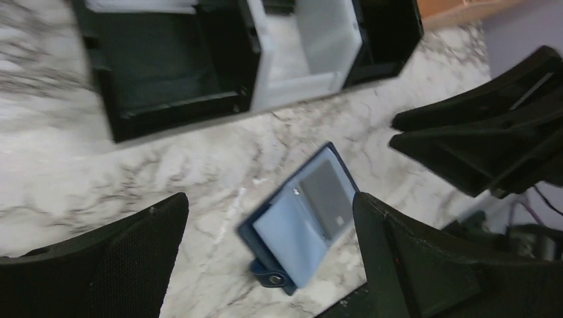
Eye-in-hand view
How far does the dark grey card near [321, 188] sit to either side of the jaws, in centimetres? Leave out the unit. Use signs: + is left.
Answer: -5.3
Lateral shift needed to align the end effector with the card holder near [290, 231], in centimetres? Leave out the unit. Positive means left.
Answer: -1.5
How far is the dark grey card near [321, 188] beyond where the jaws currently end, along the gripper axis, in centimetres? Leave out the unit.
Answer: 11.4
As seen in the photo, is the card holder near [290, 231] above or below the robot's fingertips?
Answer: below
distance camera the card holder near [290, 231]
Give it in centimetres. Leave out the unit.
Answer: 31.6
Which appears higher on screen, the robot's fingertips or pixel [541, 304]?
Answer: the robot's fingertips
